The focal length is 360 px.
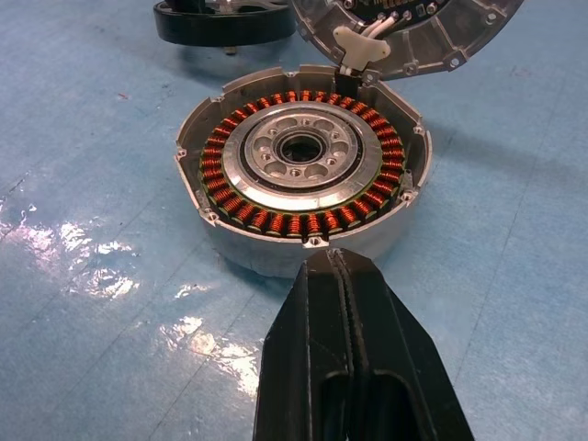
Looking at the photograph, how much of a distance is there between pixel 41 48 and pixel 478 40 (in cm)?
28.9

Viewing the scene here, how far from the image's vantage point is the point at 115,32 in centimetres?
26.6

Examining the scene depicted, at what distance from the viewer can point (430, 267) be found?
5.70 inches

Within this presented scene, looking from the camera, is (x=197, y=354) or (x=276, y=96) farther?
(x=276, y=96)

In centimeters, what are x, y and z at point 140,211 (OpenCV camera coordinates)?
(-7.1, -0.4, 17.1)

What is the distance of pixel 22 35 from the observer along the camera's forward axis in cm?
27.3

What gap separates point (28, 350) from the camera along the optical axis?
13.7 cm

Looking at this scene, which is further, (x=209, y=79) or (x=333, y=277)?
(x=209, y=79)

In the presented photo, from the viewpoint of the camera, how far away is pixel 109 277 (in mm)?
152

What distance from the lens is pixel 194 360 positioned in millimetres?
131

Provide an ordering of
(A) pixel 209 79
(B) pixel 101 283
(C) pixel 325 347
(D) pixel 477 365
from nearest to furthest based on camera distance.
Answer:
(C) pixel 325 347 → (D) pixel 477 365 → (B) pixel 101 283 → (A) pixel 209 79

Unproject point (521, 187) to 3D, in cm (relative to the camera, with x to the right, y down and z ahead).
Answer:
(10.5, -1.5, 16.2)

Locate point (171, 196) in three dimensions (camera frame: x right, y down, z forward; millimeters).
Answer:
(-57, -12, 176)

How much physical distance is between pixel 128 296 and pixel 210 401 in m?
0.055

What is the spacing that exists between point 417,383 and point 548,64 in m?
0.232

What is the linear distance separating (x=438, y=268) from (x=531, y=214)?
0.051 metres

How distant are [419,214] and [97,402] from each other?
0.474 ft

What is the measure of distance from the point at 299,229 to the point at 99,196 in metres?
0.113

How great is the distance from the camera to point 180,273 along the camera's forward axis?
152mm

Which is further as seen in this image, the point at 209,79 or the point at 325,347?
the point at 209,79

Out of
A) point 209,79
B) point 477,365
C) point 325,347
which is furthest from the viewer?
point 209,79

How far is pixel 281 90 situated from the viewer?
0.170 m

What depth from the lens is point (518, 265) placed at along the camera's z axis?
0.466ft
